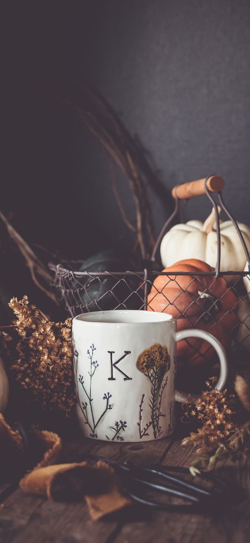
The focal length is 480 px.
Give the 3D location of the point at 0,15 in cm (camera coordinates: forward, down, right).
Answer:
(114, -61, -29)

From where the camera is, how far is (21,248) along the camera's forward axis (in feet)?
3.25

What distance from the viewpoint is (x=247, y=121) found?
1.11 meters

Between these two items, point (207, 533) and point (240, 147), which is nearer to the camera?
point (207, 533)

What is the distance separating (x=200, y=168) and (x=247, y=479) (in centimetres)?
82

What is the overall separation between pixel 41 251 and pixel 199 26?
64 cm

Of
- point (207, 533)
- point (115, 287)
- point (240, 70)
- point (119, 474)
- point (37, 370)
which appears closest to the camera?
point (207, 533)

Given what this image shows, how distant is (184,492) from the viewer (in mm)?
436

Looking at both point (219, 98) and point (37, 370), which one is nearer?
point (37, 370)

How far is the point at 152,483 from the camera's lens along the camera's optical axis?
0.45m

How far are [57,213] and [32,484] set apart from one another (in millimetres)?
855

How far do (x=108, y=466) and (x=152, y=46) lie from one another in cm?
103

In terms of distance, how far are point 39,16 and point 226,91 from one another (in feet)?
1.63

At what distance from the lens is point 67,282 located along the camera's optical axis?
0.79m

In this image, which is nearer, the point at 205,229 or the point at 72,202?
the point at 205,229

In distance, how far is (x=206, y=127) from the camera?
1148 mm

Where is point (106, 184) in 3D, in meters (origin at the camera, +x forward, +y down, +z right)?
(1.24, -0.22, -0.05)

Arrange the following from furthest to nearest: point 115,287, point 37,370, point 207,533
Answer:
point 115,287 > point 37,370 > point 207,533

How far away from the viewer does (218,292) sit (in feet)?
2.39

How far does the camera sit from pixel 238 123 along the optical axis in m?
1.12

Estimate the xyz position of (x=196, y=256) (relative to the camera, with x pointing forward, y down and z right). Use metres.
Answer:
(0.88, -0.03, 0.13)

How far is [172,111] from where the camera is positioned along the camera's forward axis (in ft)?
3.87

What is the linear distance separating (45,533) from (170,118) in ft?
3.29
